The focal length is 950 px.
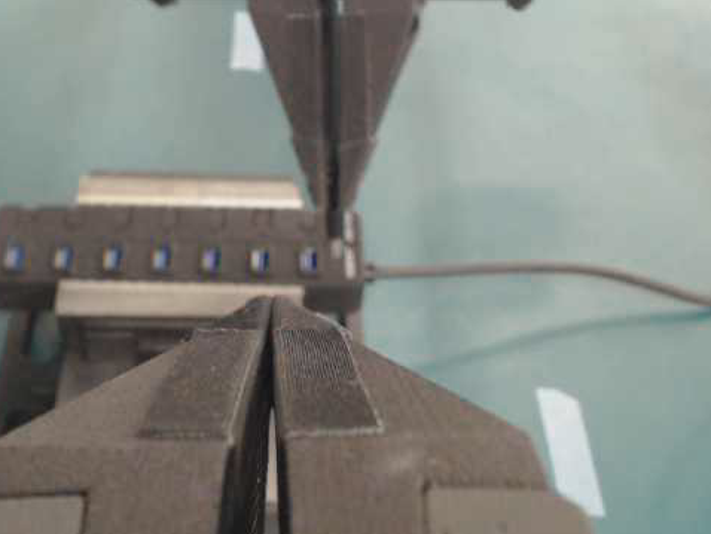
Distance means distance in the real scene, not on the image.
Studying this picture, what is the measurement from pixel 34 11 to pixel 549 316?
362 millimetres

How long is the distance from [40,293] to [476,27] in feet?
1.117

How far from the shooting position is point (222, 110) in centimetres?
52.9

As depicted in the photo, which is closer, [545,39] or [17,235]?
[17,235]

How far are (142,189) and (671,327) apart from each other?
25.6 cm

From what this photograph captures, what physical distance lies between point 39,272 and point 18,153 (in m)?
0.137

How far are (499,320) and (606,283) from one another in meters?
0.062

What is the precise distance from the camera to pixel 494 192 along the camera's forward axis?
506 millimetres

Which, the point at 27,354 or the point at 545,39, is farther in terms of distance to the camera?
the point at 545,39

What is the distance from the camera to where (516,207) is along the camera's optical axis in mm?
501

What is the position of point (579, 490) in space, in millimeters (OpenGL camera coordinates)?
(92, -92, -396)

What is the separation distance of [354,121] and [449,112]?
0.227 meters

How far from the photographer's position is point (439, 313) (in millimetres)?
450

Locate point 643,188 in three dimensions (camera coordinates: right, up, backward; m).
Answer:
(0.155, 0.042, -0.519)

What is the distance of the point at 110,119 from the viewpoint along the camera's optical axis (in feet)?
1.693

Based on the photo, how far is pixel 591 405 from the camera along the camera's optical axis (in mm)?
424

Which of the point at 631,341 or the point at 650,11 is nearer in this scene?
the point at 631,341

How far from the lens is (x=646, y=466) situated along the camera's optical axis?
1.333 ft

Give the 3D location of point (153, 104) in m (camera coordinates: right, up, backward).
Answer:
(-0.113, 0.091, -0.528)

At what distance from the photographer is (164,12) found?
584mm

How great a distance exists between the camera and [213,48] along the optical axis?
1.856ft
